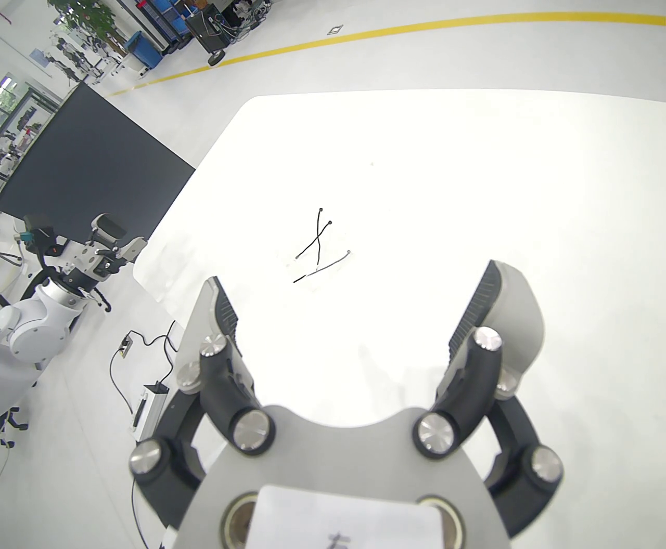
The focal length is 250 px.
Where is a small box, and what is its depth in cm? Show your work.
Location: (148, 398)
Edges: (137, 442), (160, 382)
Size in the image = sqrt((160 - 137)^2 + (442 - 382)^2) = 64 px
Actual size ≈ 33.6 cm
Distance from the camera = focal length * actual size / size in the image = 250 * 33.6 / 64 = 131.2 cm
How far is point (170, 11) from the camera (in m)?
3.434
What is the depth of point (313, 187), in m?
0.471
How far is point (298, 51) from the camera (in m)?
2.237
